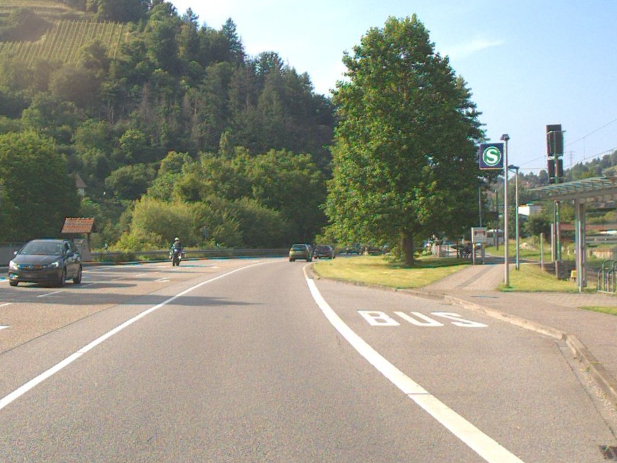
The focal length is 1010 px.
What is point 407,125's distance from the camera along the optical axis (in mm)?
63147

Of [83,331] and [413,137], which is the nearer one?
[83,331]

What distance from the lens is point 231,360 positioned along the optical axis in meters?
13.3

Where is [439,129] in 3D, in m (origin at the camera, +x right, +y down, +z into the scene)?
(8.01, -5.97, 63.35)

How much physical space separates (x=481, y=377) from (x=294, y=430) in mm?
4077

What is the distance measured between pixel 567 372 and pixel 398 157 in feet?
186

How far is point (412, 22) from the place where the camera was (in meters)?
66.1

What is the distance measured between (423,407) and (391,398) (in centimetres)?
50

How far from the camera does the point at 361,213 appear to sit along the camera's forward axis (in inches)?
2422

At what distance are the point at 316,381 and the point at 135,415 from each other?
9.96 feet

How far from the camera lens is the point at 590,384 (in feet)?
38.3

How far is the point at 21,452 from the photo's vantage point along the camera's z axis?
23.9ft

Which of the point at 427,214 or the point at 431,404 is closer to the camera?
the point at 431,404

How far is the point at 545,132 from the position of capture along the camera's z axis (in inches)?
1797

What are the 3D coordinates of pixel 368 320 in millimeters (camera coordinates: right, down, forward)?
(1228, 1732, 20943)

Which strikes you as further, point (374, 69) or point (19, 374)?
point (374, 69)

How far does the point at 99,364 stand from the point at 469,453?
6332 mm

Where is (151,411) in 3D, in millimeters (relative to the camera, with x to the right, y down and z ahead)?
(-1448, 1581, 9262)

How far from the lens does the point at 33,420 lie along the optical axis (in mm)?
8609

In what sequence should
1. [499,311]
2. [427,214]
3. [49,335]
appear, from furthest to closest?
[427,214] → [499,311] → [49,335]

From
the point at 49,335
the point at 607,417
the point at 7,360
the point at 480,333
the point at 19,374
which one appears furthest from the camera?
the point at 480,333

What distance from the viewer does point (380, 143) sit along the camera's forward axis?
62.6 metres

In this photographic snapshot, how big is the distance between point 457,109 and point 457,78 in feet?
7.28
